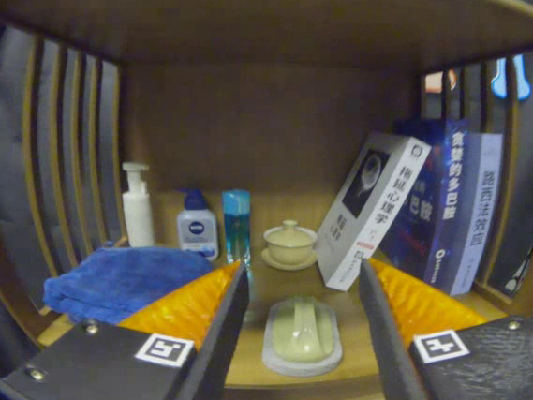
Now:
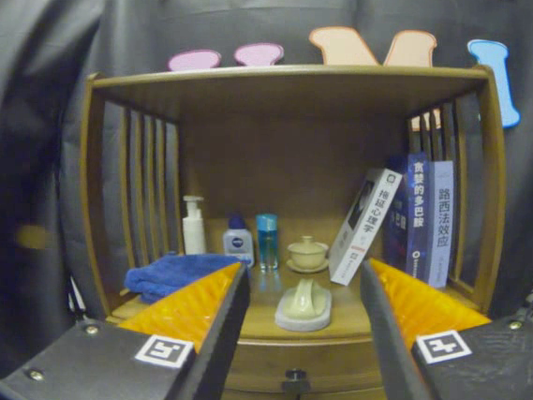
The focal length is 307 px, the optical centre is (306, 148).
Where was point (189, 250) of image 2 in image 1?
[132, 240]
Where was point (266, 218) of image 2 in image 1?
[235, 197]
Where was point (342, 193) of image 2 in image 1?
[334, 163]
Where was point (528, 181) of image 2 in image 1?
[532, 162]
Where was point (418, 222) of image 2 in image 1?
[449, 213]
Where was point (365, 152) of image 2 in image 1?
[367, 112]
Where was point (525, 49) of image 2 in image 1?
out of view
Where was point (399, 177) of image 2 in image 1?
[427, 150]
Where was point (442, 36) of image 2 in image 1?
out of view
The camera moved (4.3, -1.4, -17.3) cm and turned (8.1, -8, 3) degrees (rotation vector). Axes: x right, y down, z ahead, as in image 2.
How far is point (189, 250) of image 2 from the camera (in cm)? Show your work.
In image 1: (132, 240)
Lens distortion: too large to triangulate
Depth by eye ≈ 57.9 cm
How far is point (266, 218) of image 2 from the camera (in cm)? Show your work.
In image 1: (235, 197)
Lens distortion: too large to triangulate
Depth by eye ≈ 58.8 cm
